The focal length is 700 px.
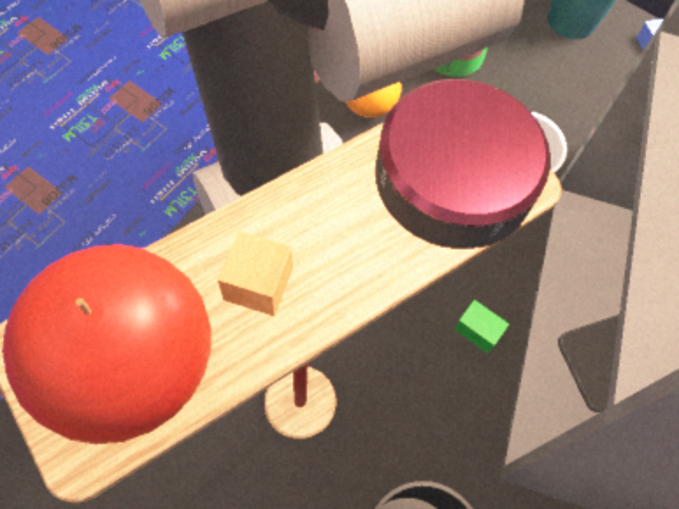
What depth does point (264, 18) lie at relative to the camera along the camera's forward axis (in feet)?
1.304

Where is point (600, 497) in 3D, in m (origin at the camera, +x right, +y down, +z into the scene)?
(0.208, 0.193, 0.557)

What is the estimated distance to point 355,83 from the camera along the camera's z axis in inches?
15.75

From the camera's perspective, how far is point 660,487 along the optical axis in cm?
47.5

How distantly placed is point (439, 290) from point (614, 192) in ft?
0.686

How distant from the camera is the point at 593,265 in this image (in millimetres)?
693

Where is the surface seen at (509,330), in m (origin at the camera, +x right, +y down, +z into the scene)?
(0.164, 0.073, 0.672)

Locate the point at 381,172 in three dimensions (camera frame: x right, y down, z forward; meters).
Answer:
(0.021, -0.040, 0.340)

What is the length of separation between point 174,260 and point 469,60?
20.79 inches

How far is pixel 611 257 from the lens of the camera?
698mm

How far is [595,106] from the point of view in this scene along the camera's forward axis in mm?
789

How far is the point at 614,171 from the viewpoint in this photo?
2.210 ft

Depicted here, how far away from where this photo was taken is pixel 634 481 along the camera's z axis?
48.4 cm

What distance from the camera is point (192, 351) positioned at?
270mm
